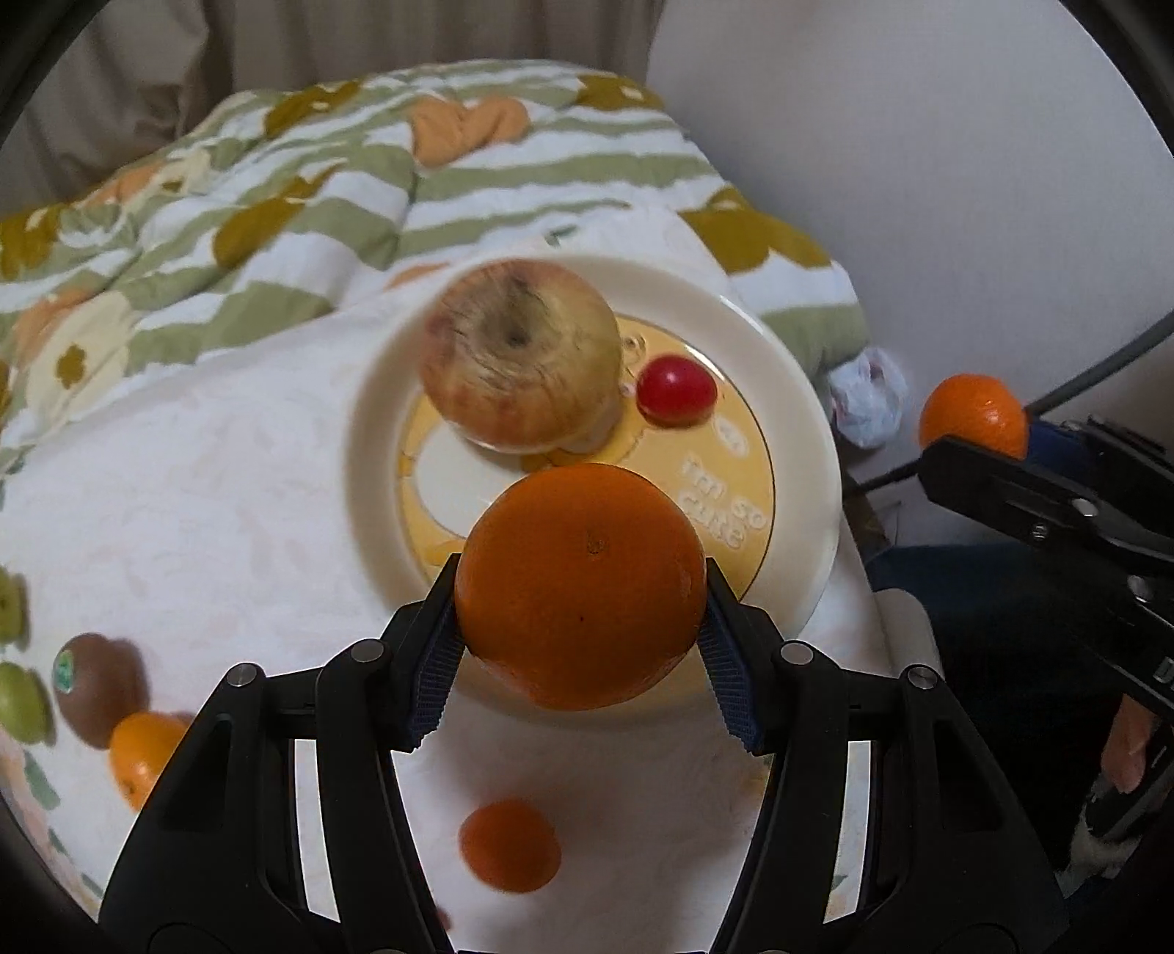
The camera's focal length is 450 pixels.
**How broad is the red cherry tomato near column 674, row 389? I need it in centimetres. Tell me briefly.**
Around 3.5 cm, I'd say.

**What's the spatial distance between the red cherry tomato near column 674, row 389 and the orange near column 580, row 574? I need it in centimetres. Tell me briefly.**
roughly 11.7 cm

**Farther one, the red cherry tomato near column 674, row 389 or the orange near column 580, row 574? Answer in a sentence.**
The red cherry tomato, it's more distant.

